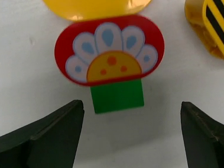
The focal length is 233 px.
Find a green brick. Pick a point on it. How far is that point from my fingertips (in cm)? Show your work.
Where the fingertips would meet: at (130, 106), depth ≈ 14.9 cm
Green brick: at (118, 97), depth ≈ 14.5 cm
Forward = object depth - fingertip depth = 14.5 - 14.9 = -0.4 cm
Right of the fingertips ≈ -0.8 cm
Down from the fingertips ≈ -0.6 cm
Distance = sqrt(forward^2 + right^2 + down^2) = sqrt((-0.4)^2 + (-0.8)^2 + (-0.6)^2) = 1.1 cm
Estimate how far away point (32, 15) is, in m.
0.150
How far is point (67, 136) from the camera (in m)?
0.121
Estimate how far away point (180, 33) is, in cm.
16.9
